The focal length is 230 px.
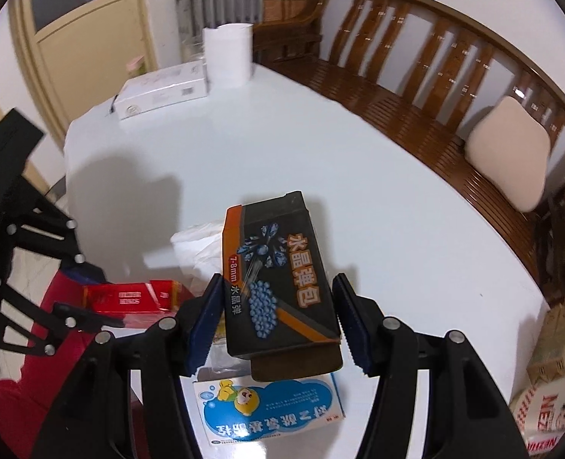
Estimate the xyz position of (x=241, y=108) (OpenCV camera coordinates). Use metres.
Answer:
(-0.069, -0.203, 0.354)

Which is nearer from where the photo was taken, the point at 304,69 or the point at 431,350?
the point at 431,350

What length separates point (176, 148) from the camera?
0.980 feet

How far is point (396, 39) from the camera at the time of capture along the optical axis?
0.769 metres

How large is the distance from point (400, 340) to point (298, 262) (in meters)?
0.059

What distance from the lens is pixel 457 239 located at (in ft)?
0.814

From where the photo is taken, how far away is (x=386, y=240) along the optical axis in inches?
9.54

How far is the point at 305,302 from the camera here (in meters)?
0.098

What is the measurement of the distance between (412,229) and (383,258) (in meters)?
0.061

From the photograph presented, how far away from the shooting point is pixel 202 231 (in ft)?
0.679

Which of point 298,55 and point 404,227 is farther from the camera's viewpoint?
point 298,55

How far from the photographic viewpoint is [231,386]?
0.475 feet

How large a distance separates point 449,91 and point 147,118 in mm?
1135

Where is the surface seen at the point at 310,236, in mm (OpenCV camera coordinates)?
(14, 4, 116)

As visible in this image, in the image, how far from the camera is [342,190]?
27.4cm

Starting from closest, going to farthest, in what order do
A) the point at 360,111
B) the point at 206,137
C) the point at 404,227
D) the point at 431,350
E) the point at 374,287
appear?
the point at 431,350 → the point at 374,287 → the point at 404,227 → the point at 206,137 → the point at 360,111

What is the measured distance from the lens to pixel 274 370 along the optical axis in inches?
3.75

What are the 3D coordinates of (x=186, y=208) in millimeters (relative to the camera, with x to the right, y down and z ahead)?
(-109, -23, 250)

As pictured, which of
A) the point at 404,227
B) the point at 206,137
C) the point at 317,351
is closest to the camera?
the point at 317,351

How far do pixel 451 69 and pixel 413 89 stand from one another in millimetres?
232

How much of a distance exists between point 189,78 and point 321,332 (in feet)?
1.468

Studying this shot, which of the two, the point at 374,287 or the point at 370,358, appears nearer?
the point at 370,358

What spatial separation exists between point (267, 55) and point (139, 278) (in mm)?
1252
